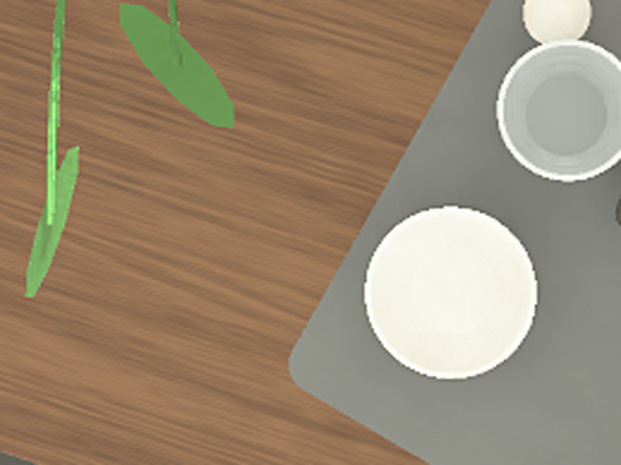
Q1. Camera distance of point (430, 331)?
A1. 100.1 cm

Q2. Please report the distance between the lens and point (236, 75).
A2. 101.9 cm

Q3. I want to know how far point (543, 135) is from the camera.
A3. 99.0 cm

